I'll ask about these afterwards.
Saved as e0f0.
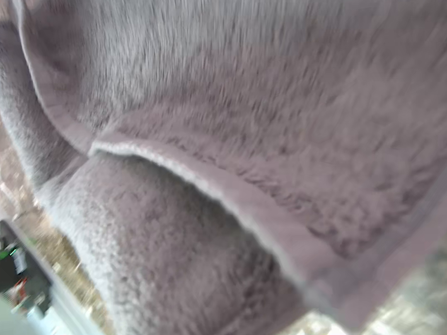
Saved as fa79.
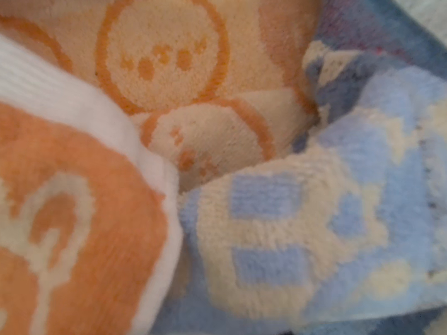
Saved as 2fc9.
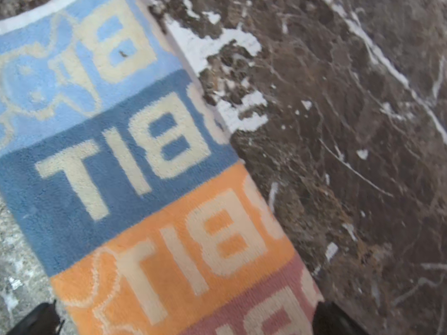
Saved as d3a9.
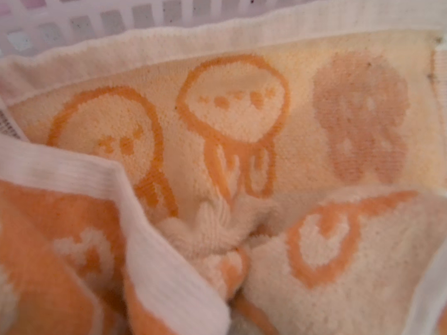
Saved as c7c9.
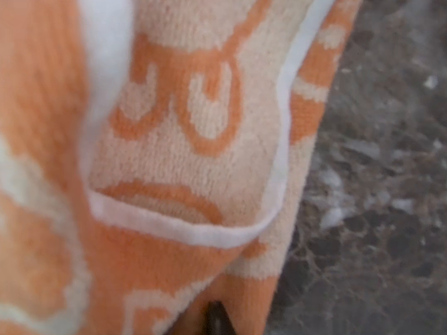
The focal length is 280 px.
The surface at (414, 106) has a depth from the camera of 10.5 cm.
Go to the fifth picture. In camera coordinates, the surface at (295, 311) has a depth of 10.6 cm.
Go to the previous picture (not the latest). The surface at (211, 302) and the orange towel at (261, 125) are 6.5 cm apart.
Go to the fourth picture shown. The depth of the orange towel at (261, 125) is 11.3 cm.
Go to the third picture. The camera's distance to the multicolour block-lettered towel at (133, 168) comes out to 15.5 cm.
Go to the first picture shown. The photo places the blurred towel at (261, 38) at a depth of 15.4 cm.
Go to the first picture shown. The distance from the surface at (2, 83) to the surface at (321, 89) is 25.7 cm.
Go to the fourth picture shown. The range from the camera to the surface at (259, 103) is 11.4 cm.
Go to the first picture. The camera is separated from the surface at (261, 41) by 15.4 cm.
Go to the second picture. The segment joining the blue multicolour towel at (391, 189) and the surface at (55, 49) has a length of 10.5 cm.
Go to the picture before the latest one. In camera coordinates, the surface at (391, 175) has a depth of 12.3 cm.
